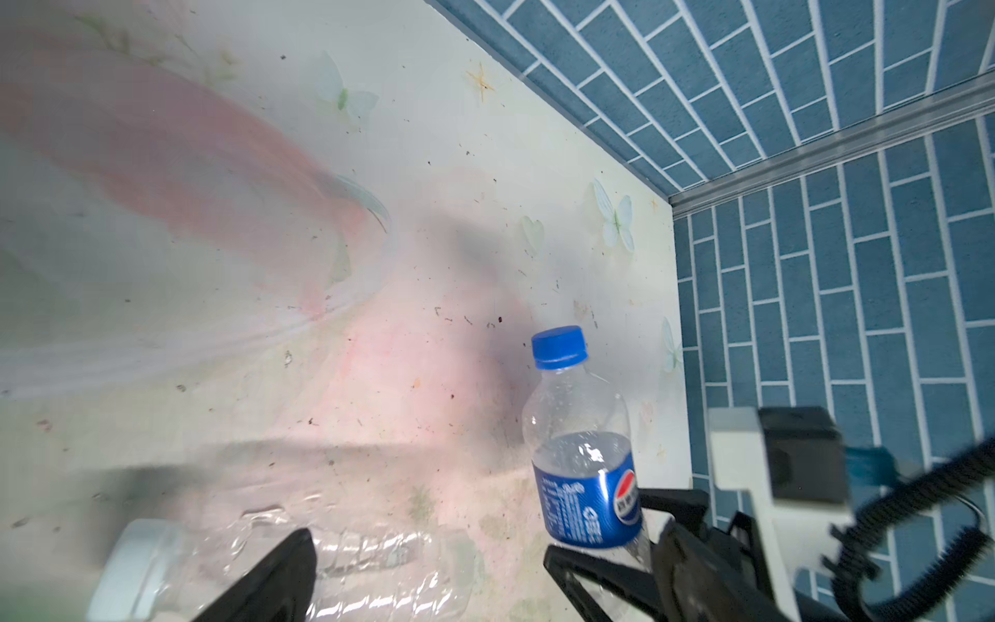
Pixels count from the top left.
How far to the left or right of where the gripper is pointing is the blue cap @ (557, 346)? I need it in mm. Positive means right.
43
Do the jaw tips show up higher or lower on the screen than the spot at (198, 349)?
lower
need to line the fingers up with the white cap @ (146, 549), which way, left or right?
left
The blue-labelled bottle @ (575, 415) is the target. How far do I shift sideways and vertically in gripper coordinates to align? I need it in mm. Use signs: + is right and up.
52, -33
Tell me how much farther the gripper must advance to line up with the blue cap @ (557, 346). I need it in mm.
109
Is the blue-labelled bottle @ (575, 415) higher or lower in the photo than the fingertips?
higher
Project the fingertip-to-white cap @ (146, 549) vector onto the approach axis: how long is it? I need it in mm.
26
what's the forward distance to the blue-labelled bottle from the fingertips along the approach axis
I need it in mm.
91
